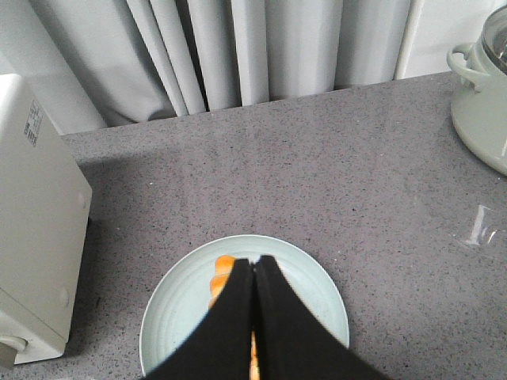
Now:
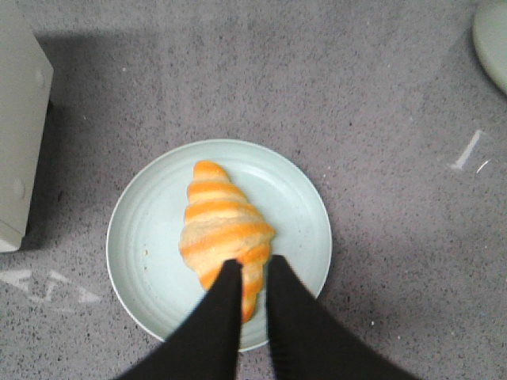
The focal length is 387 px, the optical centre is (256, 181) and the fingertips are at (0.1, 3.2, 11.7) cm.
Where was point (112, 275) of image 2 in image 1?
[145, 372]
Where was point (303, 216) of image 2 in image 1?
[319, 301]
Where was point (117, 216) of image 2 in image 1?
[148, 316]
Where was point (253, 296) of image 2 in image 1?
out of view
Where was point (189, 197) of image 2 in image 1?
[212, 292]
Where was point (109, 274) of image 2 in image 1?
[143, 372]
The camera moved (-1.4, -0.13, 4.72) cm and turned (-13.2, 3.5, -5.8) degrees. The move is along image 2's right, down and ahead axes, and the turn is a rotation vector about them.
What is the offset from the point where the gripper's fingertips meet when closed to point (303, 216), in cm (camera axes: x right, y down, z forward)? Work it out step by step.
Match in image 1: (319, 301)
Lens distortion: small
With the camera's turn undone = (319, 301) rotated by (13.2, -3.5, 5.8) degrees = (285, 212)
Shift in x = 285 - 303 = -18 px
Pixels from centre = 285 - 256 = 29 px
Depth = (focal length * move right - pixels from centre * move ahead) / shift = (387 * (-1.4) - 29 * 4.72) / (-18) = (-541.8 - 136.88) / (-18) = -678.68 / (-18) = 37.7 cm
Right of the camera = (x - centre x) * depth / focal length = (303 - 256) * 37.7 / 387 = 4.6 cm
Down from the camera = (y - centre y) * depth / focal length = (216 - 181) * 37.7 / 387 = 3.4 cm
Offset = (right, down, depth) - fingertips = (4.6, 3.4, 37.7) - (0.1, 3.2, 11.7) = (4.5, 0.2, 26.0) cm
Is that point where the fingertips would close? no
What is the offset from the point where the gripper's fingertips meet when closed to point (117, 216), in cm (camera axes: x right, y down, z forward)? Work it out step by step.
Match in image 1: (148, 316)
Lens distortion: small
With the camera's turn undone = (148, 316) rotated by (13.2, -3.5, 5.8) degrees = (120, 211)
Shift in y = 211 - 216 = -5 px, too small to triangulate
Depth by eye: about 35.4 cm
Right of the camera = (x - centre x) * depth / focal length = (117 - 256) * 35.4 / 387 = -12.7 cm
Down from the camera = (y - centre y) * depth / focal length = (216 - 181) * 35.4 / 387 = 3.2 cm
Offset = (right, down, depth) - fingertips = (-12.7, 3.2, 35.4) - (0.1, 3.2, 11.7) = (-12.8, 0.0, 23.7) cm
Is that point where the fingertips would close? no
